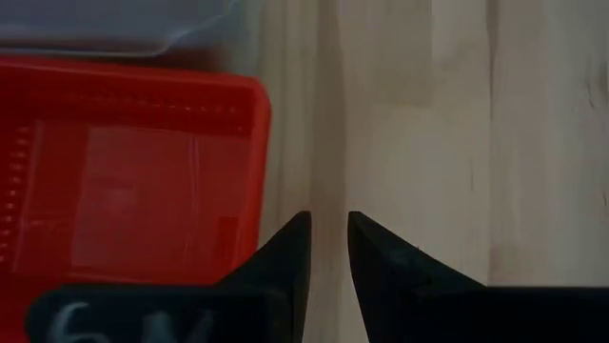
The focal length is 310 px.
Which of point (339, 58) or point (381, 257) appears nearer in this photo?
point (381, 257)

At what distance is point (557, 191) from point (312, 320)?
0.208 m

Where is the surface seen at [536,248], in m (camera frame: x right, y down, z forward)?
(0.171, 0.055, 0.227)

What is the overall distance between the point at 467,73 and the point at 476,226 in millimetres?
118

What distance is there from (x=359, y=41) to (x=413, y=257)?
211mm

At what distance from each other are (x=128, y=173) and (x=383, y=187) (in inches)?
7.17

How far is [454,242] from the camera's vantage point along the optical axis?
0.226m

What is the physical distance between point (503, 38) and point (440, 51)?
0.176 ft

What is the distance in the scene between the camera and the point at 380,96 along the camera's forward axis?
0.237 metres

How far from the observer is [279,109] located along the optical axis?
0.769 feet

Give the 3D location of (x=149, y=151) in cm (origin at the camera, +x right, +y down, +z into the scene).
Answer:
(-11.0, -1.7, 21.5)

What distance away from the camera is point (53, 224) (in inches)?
8.24

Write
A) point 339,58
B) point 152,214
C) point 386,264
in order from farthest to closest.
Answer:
point 339,58 > point 152,214 > point 386,264

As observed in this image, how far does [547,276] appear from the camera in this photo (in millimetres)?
225

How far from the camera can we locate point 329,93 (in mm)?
236

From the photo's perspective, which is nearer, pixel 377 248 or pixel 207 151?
pixel 377 248

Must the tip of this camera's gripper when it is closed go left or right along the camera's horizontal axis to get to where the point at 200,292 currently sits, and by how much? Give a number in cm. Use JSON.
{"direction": "left", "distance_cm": 2.2}

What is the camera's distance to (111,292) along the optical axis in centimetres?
3.4

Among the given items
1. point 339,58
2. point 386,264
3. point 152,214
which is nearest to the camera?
point 386,264

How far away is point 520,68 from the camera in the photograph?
9.50 inches

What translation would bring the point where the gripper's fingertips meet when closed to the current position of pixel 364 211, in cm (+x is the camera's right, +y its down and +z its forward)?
(3.3, 0.8, 11.8)

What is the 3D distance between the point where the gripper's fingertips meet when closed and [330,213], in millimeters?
117

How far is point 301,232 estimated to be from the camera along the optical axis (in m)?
0.086

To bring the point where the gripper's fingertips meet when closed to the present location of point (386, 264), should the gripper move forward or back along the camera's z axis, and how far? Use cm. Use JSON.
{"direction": "back", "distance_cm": 3.9}

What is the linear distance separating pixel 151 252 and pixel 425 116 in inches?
8.76

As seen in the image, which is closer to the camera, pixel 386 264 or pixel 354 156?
pixel 386 264

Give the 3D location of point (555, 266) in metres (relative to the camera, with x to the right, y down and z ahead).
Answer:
(0.184, 0.068, 0.225)
